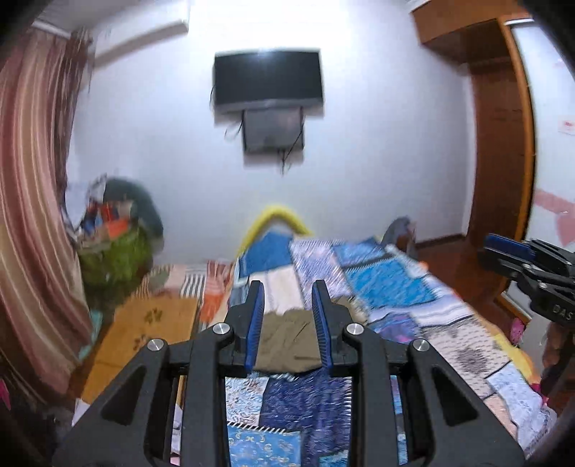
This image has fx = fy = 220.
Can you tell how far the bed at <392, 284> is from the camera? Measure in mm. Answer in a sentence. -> The camera sees the bed at <392, 284> at a depth of 646mm.
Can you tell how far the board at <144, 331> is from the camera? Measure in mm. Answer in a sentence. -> The camera sees the board at <144, 331> at a depth of 548mm.
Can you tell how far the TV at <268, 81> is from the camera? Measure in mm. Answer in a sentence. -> The camera sees the TV at <268, 81> at a depth of 1185mm.
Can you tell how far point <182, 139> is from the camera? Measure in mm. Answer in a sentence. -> The camera sees point <182, 139> at a depth of 1289mm.
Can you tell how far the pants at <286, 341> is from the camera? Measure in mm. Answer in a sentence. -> The camera sees the pants at <286, 341> at a depth of 481mm.
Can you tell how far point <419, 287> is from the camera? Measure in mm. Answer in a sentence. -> The camera sees point <419, 287> at a depth of 603mm.
